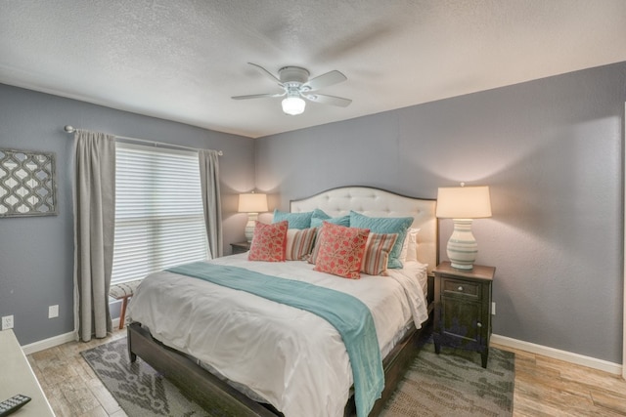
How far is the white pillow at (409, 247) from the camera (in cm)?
299.2
